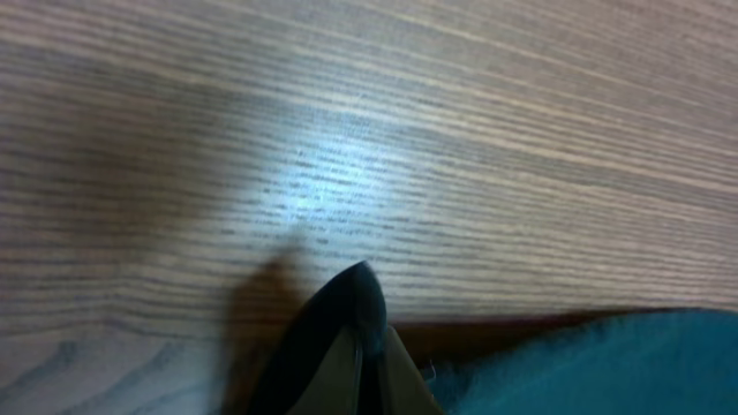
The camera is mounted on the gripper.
If I'm looking through this camera, how far away is point [181, 77]? Answer: Around 12.6 cm
What's the length of the vector from point [683, 123] to point [418, 293]? Answer: Around 18.4 cm
What's the range from the camera to point [418, 293]? Answer: Around 16.1 cm
Taking depth into account, what's the distance between point [431, 316] and point [458, 112]? Answer: Around 9.0 cm
Say the depth of point [458, 112]. Answer: Around 16.2 cm
Give the depth of point [683, 123] relative to the camera. Answer: Around 20.9 cm
